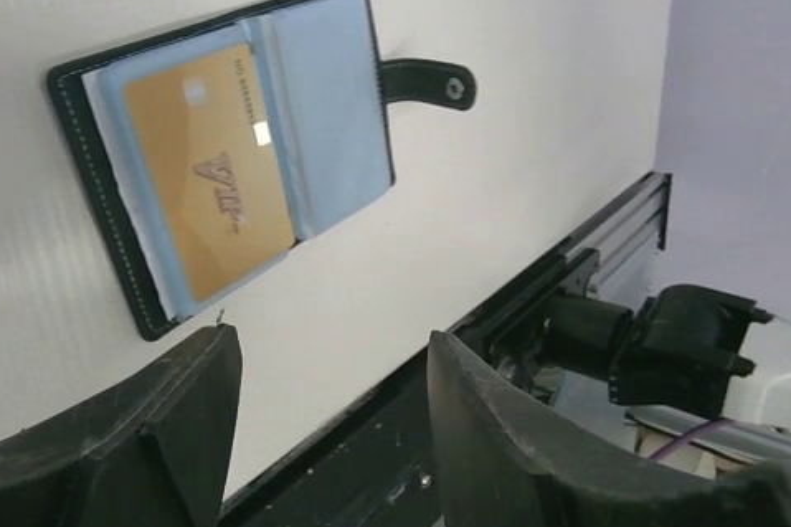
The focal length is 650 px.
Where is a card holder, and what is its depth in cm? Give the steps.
Location: (289, 132)
Edges: (232, 14), (318, 234)
Size in pixels = √((318 − 232)² + (234 − 14)²) = 236 px
True size ≈ 9.7 cm
Depth = focal length × true size ÷ size in pixels = 650 × 9.7 ÷ 236 = 26.7 cm
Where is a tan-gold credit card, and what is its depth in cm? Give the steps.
Location: (198, 113)
Edges: (184, 65), (255, 269)
Size in pixels = √((255 − 184)² + (269 − 65)²) = 216 px
True size ≈ 8.3 cm
Depth = focal length × true size ÷ size in pixels = 650 × 8.3 ÷ 216 = 25.0 cm
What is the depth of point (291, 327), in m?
0.306
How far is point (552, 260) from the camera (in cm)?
53.4
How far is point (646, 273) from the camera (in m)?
0.738
